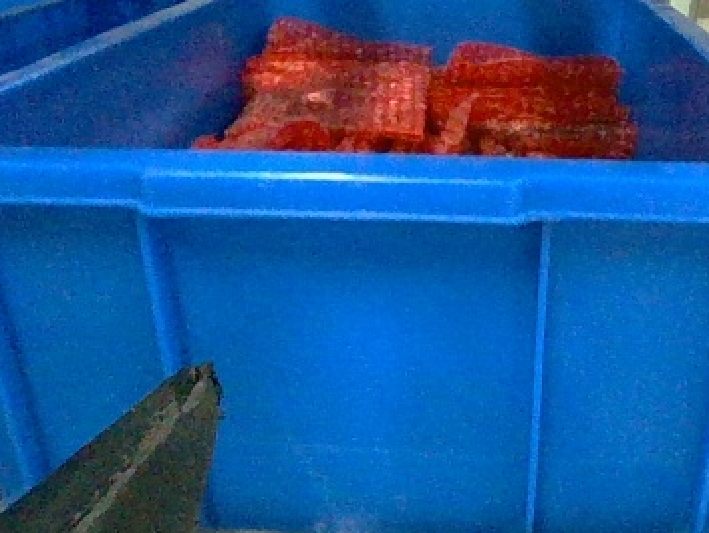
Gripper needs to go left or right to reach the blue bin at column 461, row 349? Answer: Left
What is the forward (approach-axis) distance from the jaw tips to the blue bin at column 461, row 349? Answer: Approx. 14.2 centimeters
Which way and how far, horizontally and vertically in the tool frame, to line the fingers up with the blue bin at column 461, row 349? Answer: Left: 1.1 centimeters / down: 11.3 centimeters
